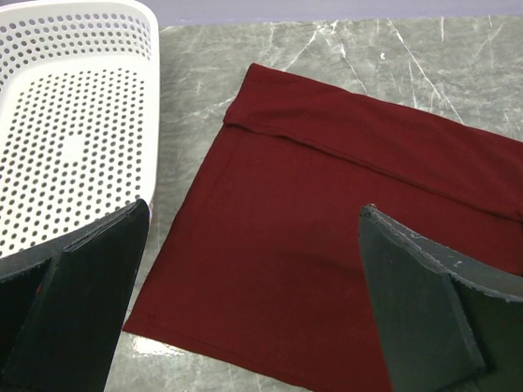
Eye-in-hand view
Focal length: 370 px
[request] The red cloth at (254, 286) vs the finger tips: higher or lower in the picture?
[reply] The red cloth at (254, 286) is lower in the picture.
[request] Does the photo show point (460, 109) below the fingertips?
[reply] No.
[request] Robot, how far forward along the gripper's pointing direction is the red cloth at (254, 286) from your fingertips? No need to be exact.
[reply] About 0.06 meters, forward only.
